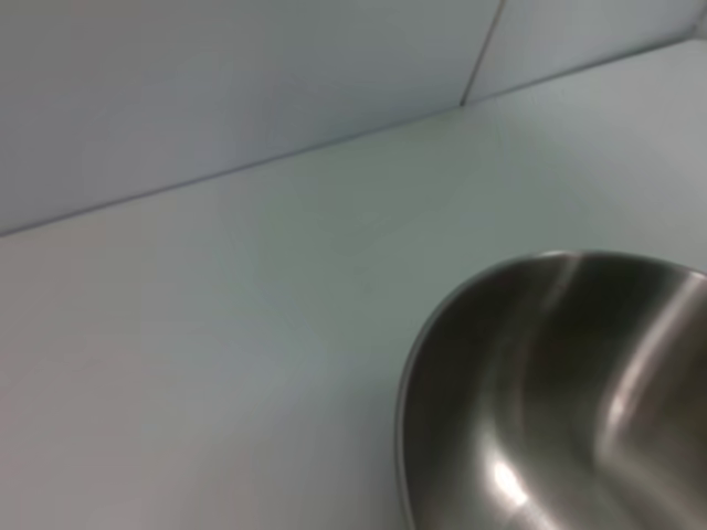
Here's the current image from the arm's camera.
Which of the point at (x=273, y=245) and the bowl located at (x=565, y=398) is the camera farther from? The point at (x=273, y=245).
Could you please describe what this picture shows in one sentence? A shiny, empty metal container with a rounded rim sits on a plain pale surface, with a pale panelled wall behind it.
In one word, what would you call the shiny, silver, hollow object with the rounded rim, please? Bowl
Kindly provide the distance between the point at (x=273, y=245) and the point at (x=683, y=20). 565 mm.
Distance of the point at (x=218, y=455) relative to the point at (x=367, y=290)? 127 mm.
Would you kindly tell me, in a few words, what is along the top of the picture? A pale, panelled wall
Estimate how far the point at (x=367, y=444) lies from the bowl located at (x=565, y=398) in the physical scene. 96 mm.
